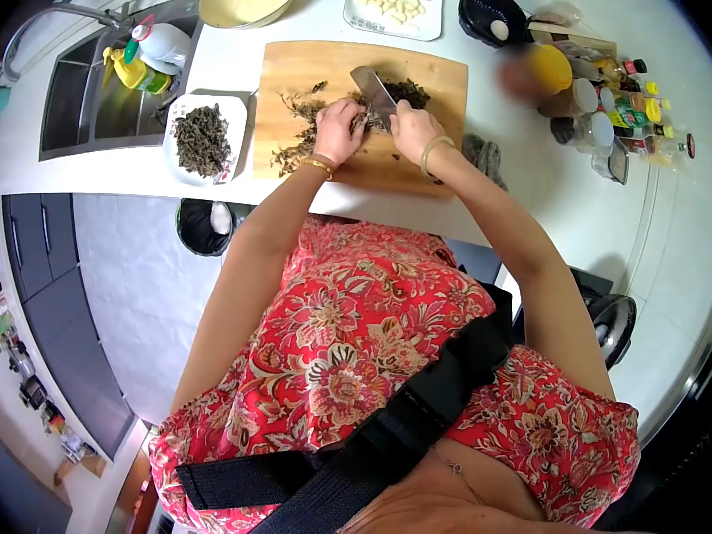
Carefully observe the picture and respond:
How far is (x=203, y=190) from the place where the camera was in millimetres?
484

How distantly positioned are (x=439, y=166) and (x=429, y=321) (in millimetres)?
227

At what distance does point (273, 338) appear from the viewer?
17.0 centimetres

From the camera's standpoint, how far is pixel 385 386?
15.1cm

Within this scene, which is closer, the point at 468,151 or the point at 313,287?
the point at 313,287

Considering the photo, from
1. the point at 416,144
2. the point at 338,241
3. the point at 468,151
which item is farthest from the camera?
the point at 468,151

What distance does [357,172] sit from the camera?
1.623 feet

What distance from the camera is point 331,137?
1.321 feet

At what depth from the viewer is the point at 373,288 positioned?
0.199m

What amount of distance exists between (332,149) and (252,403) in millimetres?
386

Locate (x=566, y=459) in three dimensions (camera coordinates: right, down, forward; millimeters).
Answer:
(128, 115, 96)

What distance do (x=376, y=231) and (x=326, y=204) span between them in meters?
0.155

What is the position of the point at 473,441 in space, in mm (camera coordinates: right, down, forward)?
(66, 97, 119)

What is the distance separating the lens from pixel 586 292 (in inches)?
27.27

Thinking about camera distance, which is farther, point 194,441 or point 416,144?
point 416,144

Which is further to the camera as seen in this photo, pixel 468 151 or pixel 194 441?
pixel 468 151

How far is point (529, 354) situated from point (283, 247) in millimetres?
278

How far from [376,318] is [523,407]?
11.7 centimetres

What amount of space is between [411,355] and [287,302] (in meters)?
0.093

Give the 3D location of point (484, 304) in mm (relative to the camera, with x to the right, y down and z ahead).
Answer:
(102, 29, 199)

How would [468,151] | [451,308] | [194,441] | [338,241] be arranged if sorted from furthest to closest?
[468,151]
[338,241]
[451,308]
[194,441]

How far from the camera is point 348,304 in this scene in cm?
18.6

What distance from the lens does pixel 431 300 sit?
0.615ft
